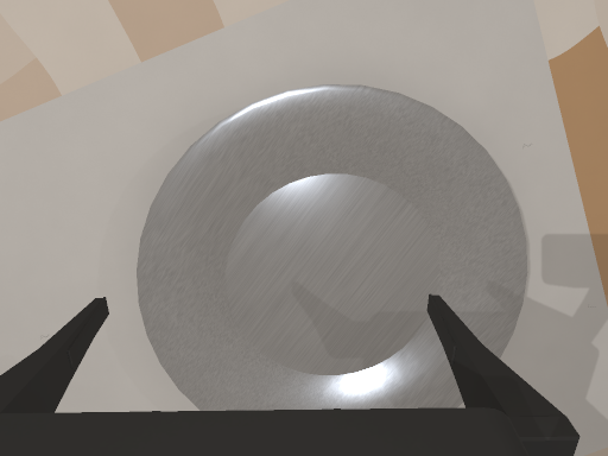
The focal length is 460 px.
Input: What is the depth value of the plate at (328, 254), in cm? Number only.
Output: 26.9
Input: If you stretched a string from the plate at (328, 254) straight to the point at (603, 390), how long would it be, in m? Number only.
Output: 0.209
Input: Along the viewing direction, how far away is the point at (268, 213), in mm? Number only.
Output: 261
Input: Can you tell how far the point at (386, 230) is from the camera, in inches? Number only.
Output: 10.5
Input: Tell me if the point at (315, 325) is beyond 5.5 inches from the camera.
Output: Yes.
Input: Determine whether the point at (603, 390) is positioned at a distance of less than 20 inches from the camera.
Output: Yes.
